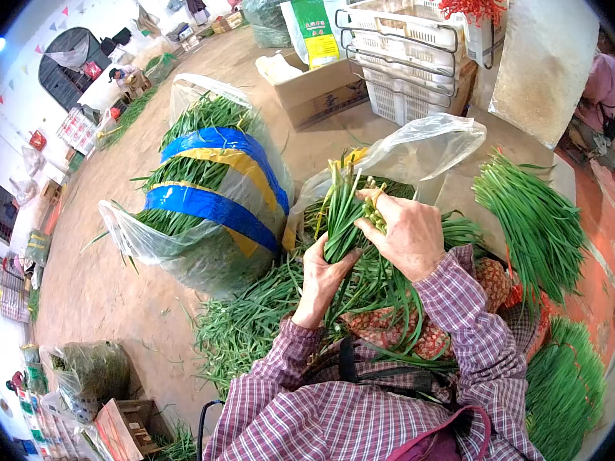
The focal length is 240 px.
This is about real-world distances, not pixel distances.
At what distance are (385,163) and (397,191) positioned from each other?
0.464ft

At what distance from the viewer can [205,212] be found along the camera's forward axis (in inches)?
18.76

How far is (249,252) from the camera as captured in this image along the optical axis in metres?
0.633

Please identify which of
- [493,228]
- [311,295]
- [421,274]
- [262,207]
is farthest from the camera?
[262,207]

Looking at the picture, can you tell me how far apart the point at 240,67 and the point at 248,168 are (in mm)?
2070

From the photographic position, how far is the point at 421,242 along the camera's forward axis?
23.3cm

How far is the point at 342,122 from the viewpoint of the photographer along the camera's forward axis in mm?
1130

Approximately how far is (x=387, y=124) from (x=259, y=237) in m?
0.887

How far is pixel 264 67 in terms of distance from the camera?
92.7 cm

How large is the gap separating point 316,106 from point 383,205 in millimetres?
1051

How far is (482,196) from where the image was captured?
40.6 centimetres

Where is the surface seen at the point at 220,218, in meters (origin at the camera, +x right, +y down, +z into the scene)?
(-0.192, -0.027, 0.496)

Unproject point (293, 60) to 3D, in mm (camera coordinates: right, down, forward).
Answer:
(-78, -913, 1033)

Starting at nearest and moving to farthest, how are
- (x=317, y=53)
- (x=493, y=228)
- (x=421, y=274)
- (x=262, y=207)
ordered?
(x=421, y=274), (x=493, y=228), (x=262, y=207), (x=317, y=53)

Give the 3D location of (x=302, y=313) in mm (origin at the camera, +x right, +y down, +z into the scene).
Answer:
(-7, 120, 329)

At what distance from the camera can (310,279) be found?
13.18 inches

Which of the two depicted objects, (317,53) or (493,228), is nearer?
(493,228)

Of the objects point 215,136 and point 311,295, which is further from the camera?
point 215,136

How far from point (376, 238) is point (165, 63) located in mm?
4564

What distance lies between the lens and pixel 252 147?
1.796 feet

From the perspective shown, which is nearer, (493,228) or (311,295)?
(311,295)

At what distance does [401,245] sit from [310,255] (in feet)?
0.470

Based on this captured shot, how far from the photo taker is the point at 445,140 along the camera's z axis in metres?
0.544
